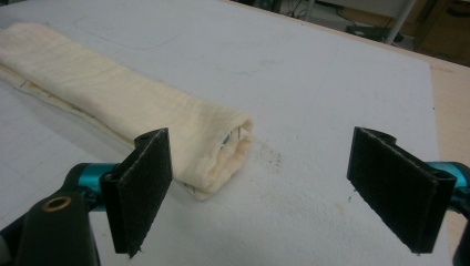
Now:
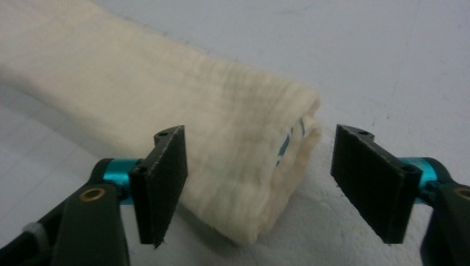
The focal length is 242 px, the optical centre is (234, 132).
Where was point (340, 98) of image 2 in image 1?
[270, 125]
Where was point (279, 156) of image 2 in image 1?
[223, 144]
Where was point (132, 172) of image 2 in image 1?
on the gripper
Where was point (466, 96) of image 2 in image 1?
[343, 129]
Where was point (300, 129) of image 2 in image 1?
[237, 134]
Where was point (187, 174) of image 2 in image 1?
[171, 157]
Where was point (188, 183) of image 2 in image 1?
[172, 161]
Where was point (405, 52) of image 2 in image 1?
[313, 102]
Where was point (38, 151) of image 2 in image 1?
[71, 146]
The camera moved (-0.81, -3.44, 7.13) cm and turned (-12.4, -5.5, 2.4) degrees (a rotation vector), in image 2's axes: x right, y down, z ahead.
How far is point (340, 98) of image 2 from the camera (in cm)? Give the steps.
Match in image 1: (270, 125)
Lens distortion: small
With the camera's turn undone = (270, 125) rotated by (12.4, 5.5, -2.4) degrees = (294, 69)
Parallax in x = 294 - 340 = -46 px
Pixels from centre = 294 - 234 = 60 px
Depth = (focal length × move right - pixels from centre × move ahead) / parallax = (242 × (-0.81) - 60 × 7.13) / (-46) = (-196.02 - 427.8) / (-46) = -623.82 / (-46) = 13.6 cm
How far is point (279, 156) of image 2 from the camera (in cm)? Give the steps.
Match in image 1: (223, 144)
Lens distortion: small
With the camera's turn undone = (223, 144) rotated by (12.4, 5.5, -2.4) degrees = (246, 91)
Parallax in y = 91 - 156 = -65 px
Pixels from centre = 91 - 132 = -41 px
Depth = (focal length × move down - pixels from centre × move ahead) / parallax = (242 × (-3.44) - (-41) × 7.13) / (-65) = (-832.48 - (-292.33)) / (-65) = -540.15 / (-65) = 8.3 cm
